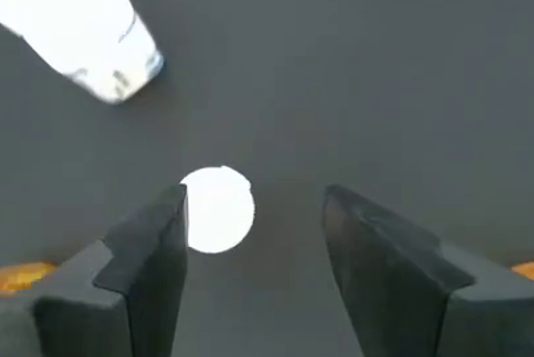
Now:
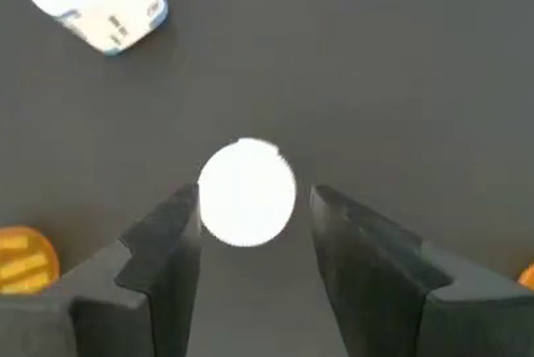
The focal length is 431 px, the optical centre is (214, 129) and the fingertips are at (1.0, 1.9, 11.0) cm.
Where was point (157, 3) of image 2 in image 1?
[153, 57]
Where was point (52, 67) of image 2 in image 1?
[62, 117]
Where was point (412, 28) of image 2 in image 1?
[382, 63]
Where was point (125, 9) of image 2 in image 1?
[125, 64]
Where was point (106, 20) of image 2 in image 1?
[111, 75]
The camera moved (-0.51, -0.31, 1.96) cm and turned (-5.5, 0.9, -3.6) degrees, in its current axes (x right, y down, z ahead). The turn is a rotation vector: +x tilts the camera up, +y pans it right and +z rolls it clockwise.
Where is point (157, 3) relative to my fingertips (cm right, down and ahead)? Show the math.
Same point in image 1: (153, 57)
Lens distortion: small
Without the rotation = (153, 57) rotated by (5.5, -0.9, 3.6) degrees = (151, 9)
Parallax in x = 151 - 157 = -6 px, too small to triangulate
Estimated depth ≈ 17.1 cm
Right of the camera = (x - centre x) × depth / focal length = (157 - 214) × 17.1 / 431 = -2.3 cm
Down from the camera = (y - centre y) × depth / focal length = (3 - 129) × 17.1 / 431 = -5.0 cm
From the fingertips = (right, down, depth) - fingertips = (-2.3, -5.0, 17.1) - (1.0, 1.9, 11.0) = (-3.3, -6.9, 6.1) cm
Between the fingers? no
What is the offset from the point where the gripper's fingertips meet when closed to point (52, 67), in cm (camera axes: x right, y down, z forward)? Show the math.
Same point in image 1: (62, 117)
Lens distortion: small
Without the rotation = (62, 117) rotated by (5.5, -0.9, 3.6) degrees = (55, 65)
Parallax in x = 55 - 52 = 3 px, too small to triangulate
Estimated depth ≈ 19.2 cm
Right of the camera = (x - centre x) × depth / focal length = (52 - 214) × 19.2 / 431 = -7.2 cm
Down from the camera = (y - centre y) × depth / focal length = (67 - 129) × 19.2 / 431 = -2.8 cm
From the fingertips = (right, down, depth) - fingertips = (-7.2, -2.8, 19.2) - (1.0, 1.9, 11.0) = (-8.2, -4.7, 8.2) cm
Between the fingers? no
